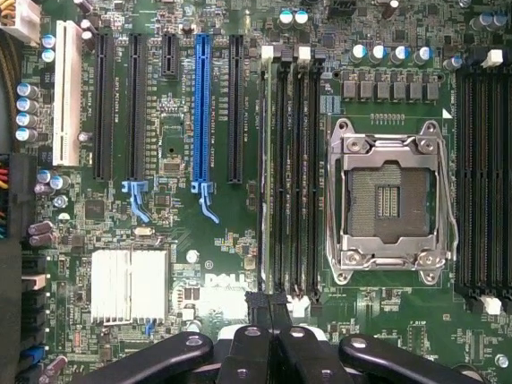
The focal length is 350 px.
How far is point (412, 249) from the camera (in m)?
0.217
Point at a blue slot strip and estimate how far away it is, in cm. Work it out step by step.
Location: (201, 186)
Edge pixels: (197, 34), (205, 215)
Span in pixels = √((205 − 197)² + (215 − 34)²) = 181 px
Actual span ≈ 10.9 cm
Distance = focal length × actual span ÷ span in pixels = 350 × 10.9 ÷ 181 = 21.1 cm
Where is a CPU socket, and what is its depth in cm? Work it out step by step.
Location: (390, 218)
Edge pixels: (391, 269), (392, 135)
Span in pixels = √((392 − 391)² + (269 − 135)²) = 134 px
Actual span ≈ 8.4 cm
Distance = focal length × actual span ÷ span in pixels = 350 × 8.4 ÷ 134 = 21.9 cm
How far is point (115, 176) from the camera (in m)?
0.221
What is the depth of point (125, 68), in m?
0.223
